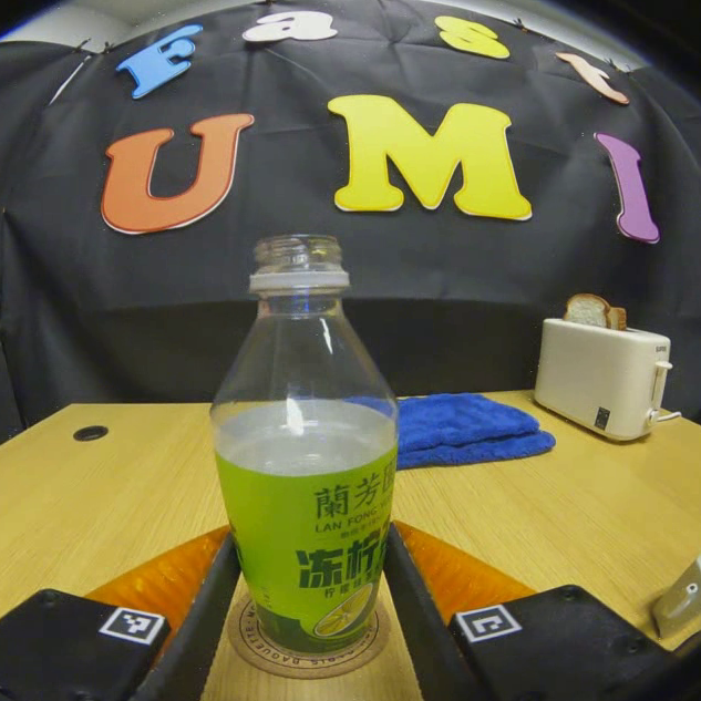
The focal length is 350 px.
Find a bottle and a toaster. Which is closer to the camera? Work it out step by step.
Bottle: pixel (306, 404), depth ≈ 9.3 cm
Toaster: pixel (601, 373), depth ≈ 32.9 cm
Compare the depths: 9.3 < 32.9
Closer: bottle
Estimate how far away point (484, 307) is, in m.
0.483
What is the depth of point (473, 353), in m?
0.513
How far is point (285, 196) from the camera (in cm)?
45.9
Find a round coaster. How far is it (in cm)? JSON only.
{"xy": [267, 656], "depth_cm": 12.0}
